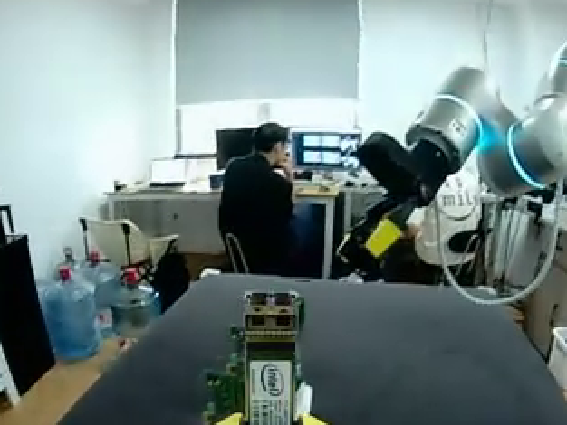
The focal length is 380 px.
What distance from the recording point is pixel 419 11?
2818 millimetres

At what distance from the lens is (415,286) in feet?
2.708

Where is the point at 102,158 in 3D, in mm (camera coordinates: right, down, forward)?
(-1397, -465, 2727)

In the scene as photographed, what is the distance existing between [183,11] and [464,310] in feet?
11.454

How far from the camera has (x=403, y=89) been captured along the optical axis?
9.794 ft

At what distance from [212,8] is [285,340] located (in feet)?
11.884

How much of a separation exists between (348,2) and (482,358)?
3.161 metres

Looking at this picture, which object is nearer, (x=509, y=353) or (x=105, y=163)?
(x=509, y=353)

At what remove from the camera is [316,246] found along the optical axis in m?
2.547

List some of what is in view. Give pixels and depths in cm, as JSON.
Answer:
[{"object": "optical module", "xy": [269, 396], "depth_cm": 11.7}]

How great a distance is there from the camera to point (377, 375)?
498mm

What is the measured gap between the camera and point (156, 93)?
3351 mm

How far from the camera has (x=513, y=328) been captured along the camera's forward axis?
61.5 centimetres

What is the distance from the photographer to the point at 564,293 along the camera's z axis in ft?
5.276

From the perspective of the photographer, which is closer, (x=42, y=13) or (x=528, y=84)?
(x=42, y=13)

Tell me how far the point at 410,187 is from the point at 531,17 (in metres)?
3.421

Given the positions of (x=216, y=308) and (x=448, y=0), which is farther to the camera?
(x=448, y=0)

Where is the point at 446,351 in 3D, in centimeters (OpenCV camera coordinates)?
(27.0, 21.9, 55.2)
